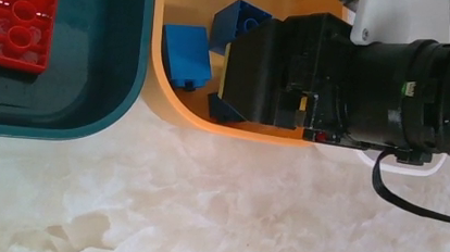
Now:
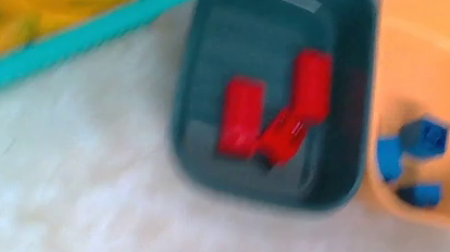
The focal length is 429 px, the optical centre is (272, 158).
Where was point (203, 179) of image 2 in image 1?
out of view
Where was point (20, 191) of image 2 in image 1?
out of view
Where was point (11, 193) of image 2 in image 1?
out of view
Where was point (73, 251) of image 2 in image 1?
out of view
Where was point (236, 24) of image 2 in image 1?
out of view
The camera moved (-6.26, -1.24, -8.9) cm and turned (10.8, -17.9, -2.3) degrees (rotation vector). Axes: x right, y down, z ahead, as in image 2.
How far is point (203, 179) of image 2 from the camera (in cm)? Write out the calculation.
Match in image 1: out of view, so can't triangulate
Estimated depth ~ 31.8 cm
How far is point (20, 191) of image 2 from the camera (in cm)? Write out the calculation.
Match in image 1: out of view, so can't triangulate
Estimated depth ~ 32.7 cm
